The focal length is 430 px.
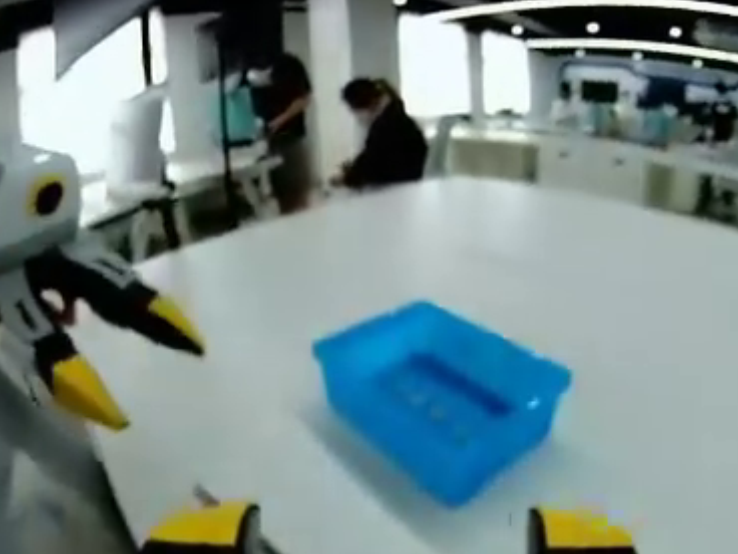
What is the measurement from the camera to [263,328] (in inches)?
18.80

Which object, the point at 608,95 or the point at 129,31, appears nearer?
the point at 129,31

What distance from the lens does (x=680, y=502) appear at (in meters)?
0.20

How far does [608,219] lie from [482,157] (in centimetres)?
270.8

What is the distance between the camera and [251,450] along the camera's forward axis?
0.30 m

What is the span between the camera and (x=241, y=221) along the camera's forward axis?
8.028 ft

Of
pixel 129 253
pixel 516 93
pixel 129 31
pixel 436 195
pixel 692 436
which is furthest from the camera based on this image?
pixel 516 93

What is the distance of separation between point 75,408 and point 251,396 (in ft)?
0.66

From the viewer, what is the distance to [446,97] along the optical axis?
513.6cm

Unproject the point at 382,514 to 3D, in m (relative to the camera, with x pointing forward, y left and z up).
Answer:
(0.236, -0.007, -0.149)

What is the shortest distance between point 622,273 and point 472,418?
0.40 m

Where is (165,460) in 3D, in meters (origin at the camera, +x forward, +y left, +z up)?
(0.284, 0.162, -0.141)

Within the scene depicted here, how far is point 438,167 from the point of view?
207.5cm

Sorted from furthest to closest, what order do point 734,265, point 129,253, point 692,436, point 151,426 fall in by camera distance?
point 129,253
point 734,265
point 151,426
point 692,436

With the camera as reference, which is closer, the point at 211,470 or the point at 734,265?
the point at 211,470

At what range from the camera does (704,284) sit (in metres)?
0.49

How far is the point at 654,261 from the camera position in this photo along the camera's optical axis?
58.1 centimetres

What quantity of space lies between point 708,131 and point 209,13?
220.08 inches

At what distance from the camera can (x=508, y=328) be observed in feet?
1.43

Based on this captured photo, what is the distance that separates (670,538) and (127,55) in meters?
4.54

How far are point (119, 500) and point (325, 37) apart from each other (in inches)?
171.88

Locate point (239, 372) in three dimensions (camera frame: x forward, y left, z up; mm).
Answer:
(397, 128, -92)

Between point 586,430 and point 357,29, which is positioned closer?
point 586,430
